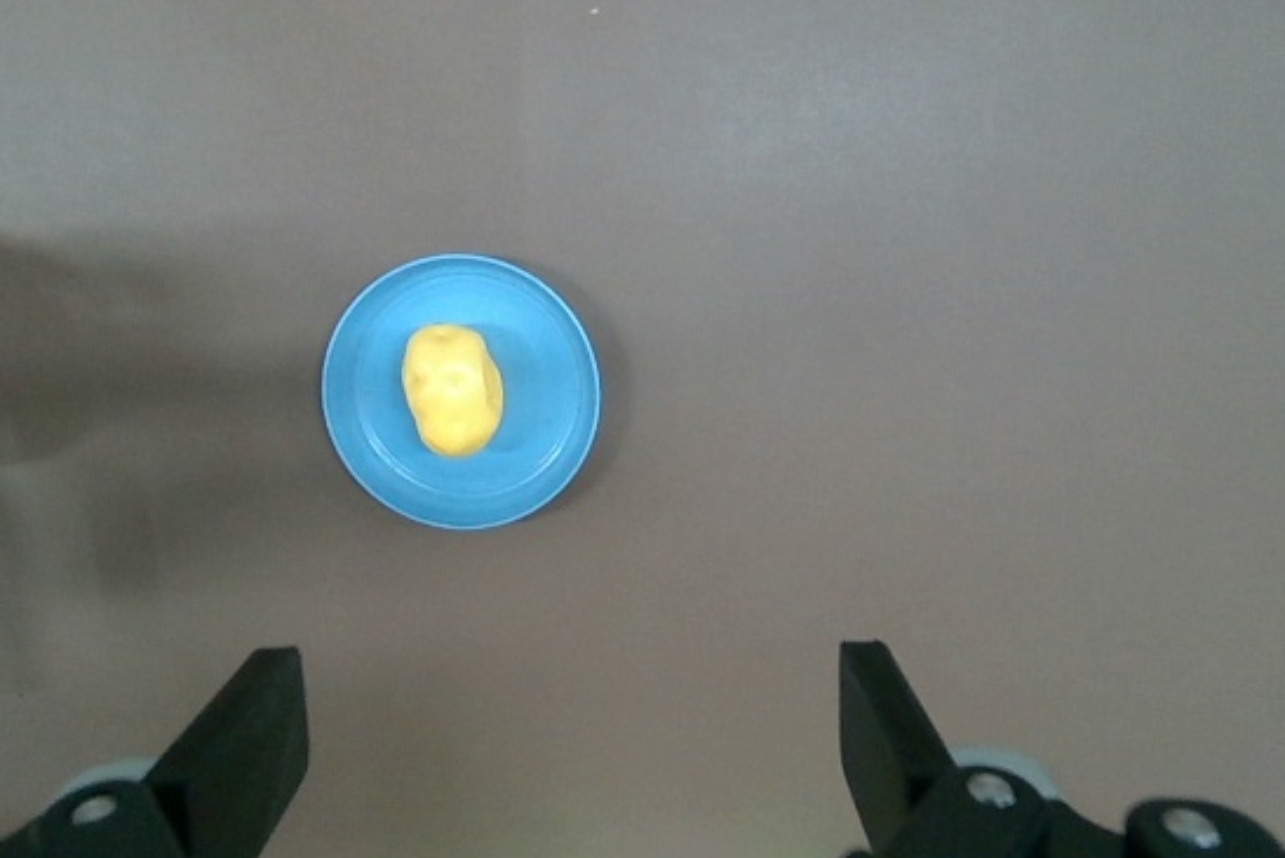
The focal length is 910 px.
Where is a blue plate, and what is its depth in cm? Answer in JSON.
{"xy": [503, 483], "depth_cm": 65.5}
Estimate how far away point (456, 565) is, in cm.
67.8
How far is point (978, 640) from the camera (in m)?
0.676
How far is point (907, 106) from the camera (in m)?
0.630
